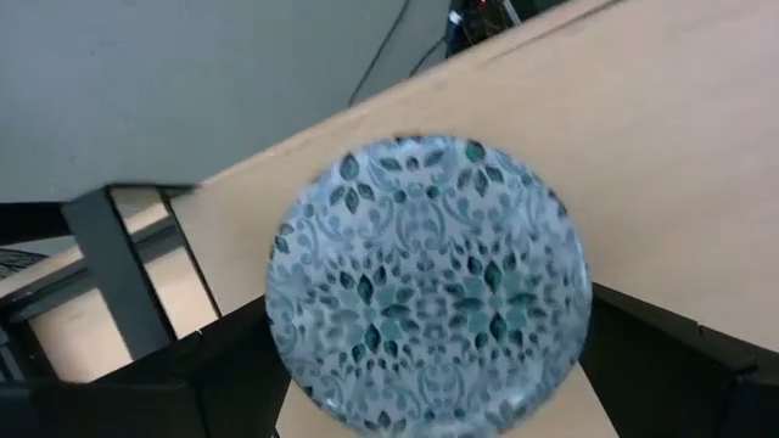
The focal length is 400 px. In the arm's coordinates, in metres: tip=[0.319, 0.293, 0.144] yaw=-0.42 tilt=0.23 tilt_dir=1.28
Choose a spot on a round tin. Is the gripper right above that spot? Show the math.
Round tin: pixel (433, 286)
Going straight down, the gripper lands at: (429, 291)
Offset right in the image ≈ 0.000 m
Offset up in the image ≈ 0.011 m
Image right, in the arm's axes = (cos(yaw), sin(yaw)) = (cos(-0.42), sin(-0.42)) = (0.913, -0.408)
Image up, in the arm's axes = (-sin(yaw), cos(yaw)) = (0.408, 0.913)
Move = offset right × image right + offset up × image up = 0.000 × (0.913, -0.408) + 0.011 × (0.408, 0.913) = (0.004, 0.010) m
Target = tip + move = (0.319, 0.293) + (0.004, 0.010) = (0.323, 0.303) m
Distance to move = √(0.004² + 0.010²) = 0.011 m
Lined up (within 0.02 m)? 0.011 < 0.02, so yes
